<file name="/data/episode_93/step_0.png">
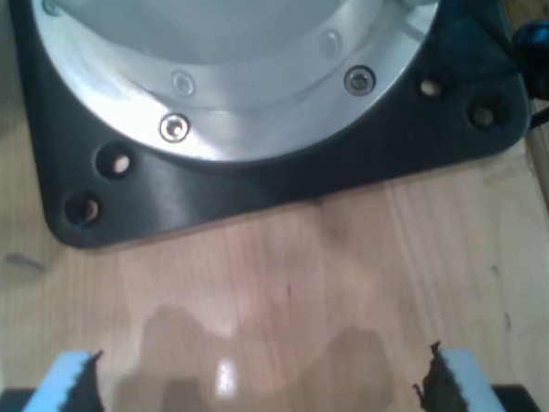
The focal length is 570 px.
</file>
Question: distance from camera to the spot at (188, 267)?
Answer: 6.8 in

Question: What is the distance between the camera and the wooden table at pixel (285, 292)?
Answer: 6.6 in

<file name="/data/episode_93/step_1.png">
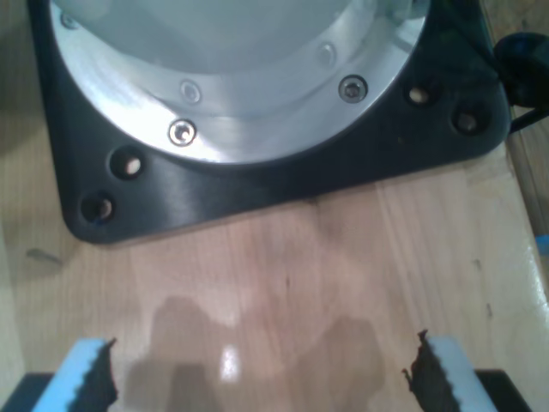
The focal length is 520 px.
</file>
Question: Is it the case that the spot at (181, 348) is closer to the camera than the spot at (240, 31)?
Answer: No

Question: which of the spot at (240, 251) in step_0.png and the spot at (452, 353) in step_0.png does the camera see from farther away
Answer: The spot at (240, 251) in step_0.png

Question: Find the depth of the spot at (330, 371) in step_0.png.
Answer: 6.5 in

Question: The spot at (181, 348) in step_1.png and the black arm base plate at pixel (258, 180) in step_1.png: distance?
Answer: 2.4 in

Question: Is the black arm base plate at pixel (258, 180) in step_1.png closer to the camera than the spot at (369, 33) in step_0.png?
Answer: No

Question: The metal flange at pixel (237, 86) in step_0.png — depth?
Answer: 4.8 in

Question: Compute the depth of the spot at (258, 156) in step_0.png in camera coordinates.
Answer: 6.0 in

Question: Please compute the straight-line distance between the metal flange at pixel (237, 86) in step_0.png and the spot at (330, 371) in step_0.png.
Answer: 3.5 in

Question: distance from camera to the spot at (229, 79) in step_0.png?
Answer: 4.6 in

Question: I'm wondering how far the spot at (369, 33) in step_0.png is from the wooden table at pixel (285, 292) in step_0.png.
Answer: 3.1 in

